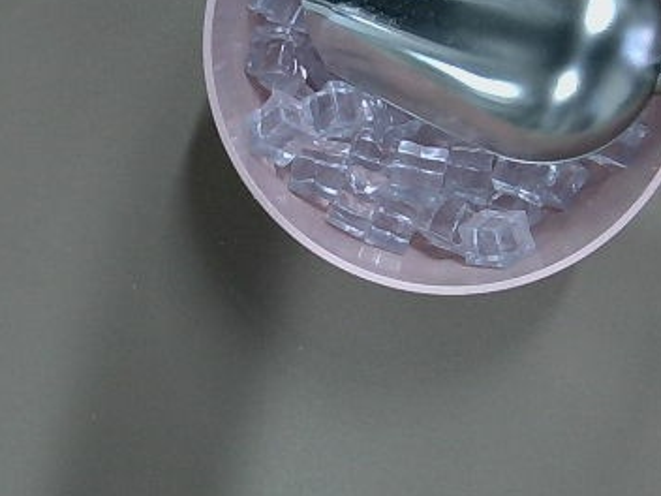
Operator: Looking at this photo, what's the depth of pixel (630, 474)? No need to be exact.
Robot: 44 centimetres
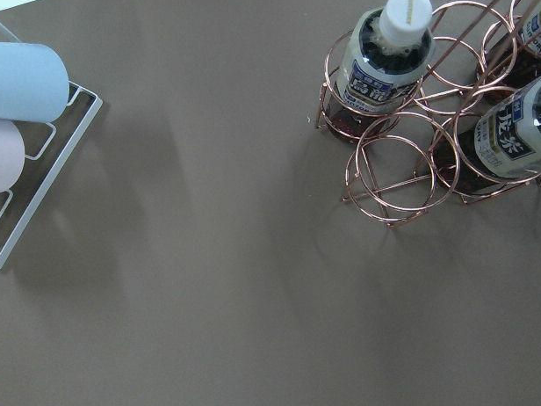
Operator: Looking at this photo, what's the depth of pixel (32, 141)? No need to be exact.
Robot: 47 centimetres
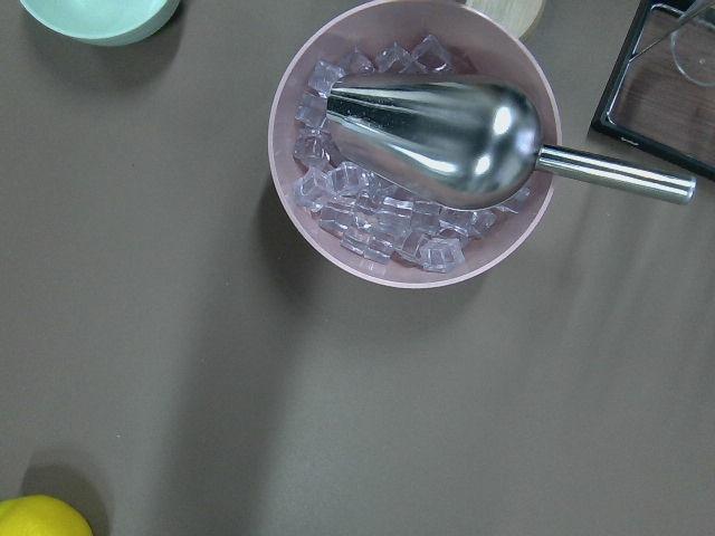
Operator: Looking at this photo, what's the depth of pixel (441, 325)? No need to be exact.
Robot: 44 centimetres
